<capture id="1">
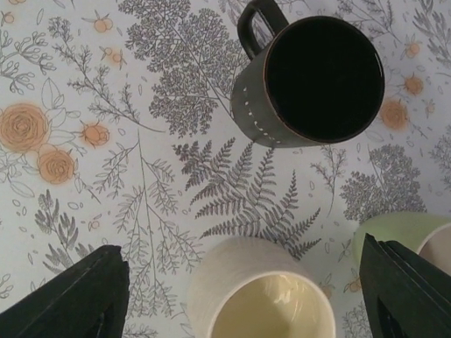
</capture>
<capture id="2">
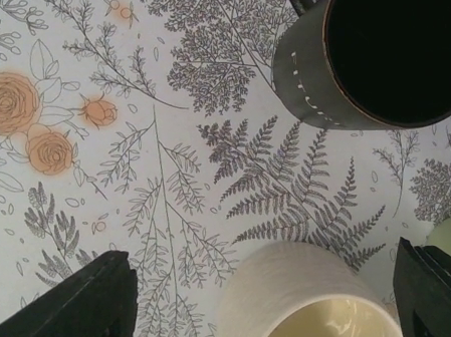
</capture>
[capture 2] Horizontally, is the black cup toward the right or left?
right
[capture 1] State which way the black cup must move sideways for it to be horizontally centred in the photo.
left
